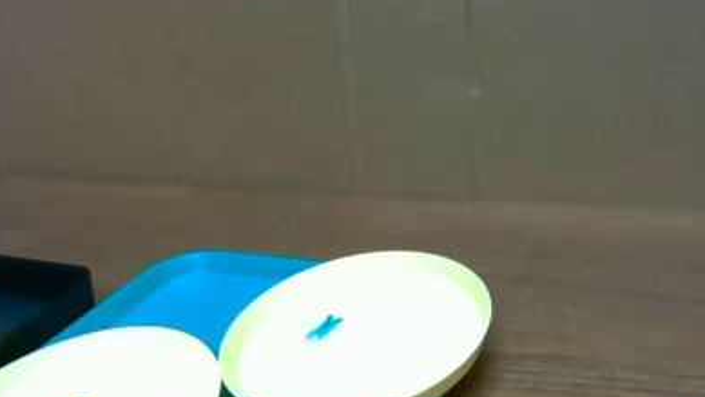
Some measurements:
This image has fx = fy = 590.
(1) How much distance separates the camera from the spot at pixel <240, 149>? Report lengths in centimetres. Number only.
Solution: 76.1
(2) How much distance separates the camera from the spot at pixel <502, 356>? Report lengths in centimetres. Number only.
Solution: 38.9
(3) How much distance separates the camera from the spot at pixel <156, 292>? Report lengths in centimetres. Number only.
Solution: 52.8
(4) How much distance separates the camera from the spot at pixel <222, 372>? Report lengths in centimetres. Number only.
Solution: 37.0
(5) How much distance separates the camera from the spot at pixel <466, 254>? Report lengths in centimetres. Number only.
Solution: 52.6
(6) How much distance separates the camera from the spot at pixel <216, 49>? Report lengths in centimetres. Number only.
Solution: 71.8
